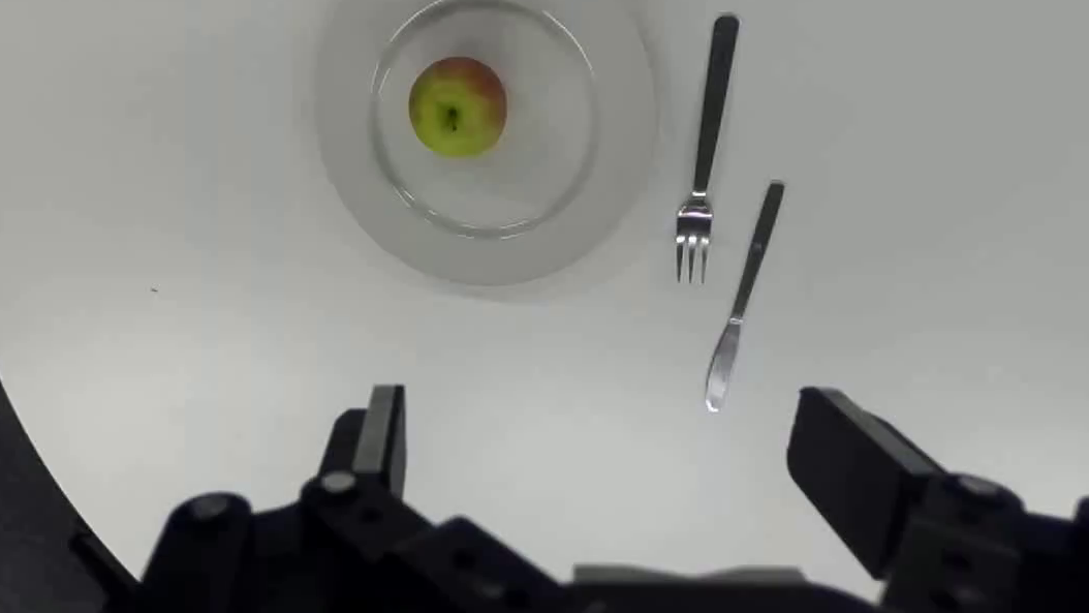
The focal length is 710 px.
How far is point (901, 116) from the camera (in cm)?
48.1
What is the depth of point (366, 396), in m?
0.697
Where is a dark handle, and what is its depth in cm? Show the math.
Location: (725, 26)
Endpoints: (698, 194), (728, 14)
Span in pixels = √((728 − 698)² + (194 − 14)²) = 182 px
Actual span ≈ 12.3 cm
Distance = focal length × actual span ÷ span in pixels = 710 × 12.3 ÷ 182 = 48.0 cm
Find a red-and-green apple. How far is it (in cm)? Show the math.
Location: (459, 95)
Endpoints: (458, 57), (458, 156)
Span in pixels = 156 − 57 = 99 px
Actual span ≈ 6.4 cm
Distance = focal length × actual span ÷ span in pixels = 710 × 6.4 ÷ 99 = 45.9 cm
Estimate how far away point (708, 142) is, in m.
0.512
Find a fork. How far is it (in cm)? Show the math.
Location: (697, 212)
Endpoints: (687, 272), (722, 16)
Span in pixels = √((722 − 687)² + (272 − 16)²) = 258 px
Actual span ≈ 18.7 cm
Distance = focal length × actual span ÷ span in pixels = 710 × 18.7 ÷ 258 = 51.5 cm
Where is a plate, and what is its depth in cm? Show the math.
Location: (495, 217)
Endpoints: (316, 120), (655, 120)
Span in pixels = 655 − 316 = 339 px
Actual span ≈ 25.2 cm
Distance = focal length × actual span ÷ span in pixels = 710 × 25.2 ÷ 339 = 52.8 cm
